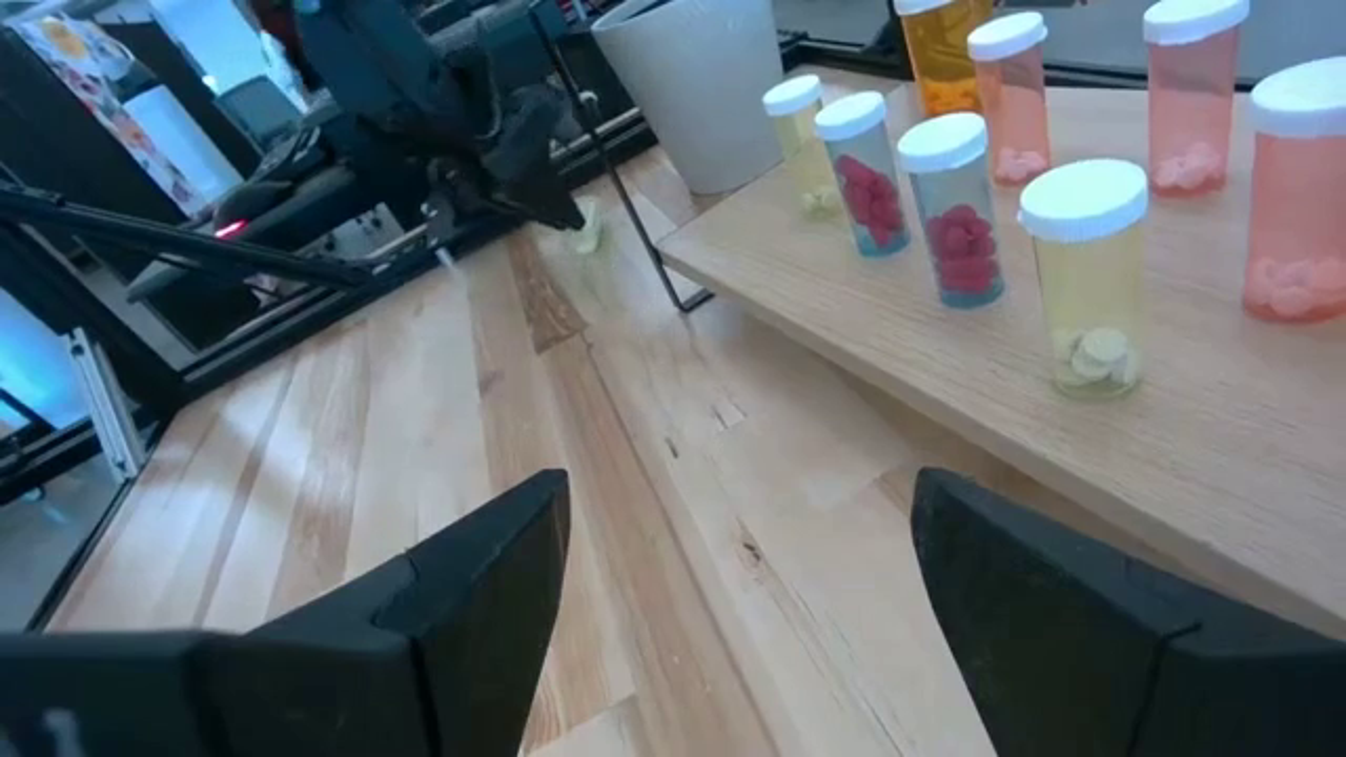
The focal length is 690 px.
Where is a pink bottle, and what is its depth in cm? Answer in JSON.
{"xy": [1302, 190], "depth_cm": 16.7}
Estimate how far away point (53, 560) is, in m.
0.517
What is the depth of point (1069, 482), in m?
0.182
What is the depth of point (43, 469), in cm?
66.7
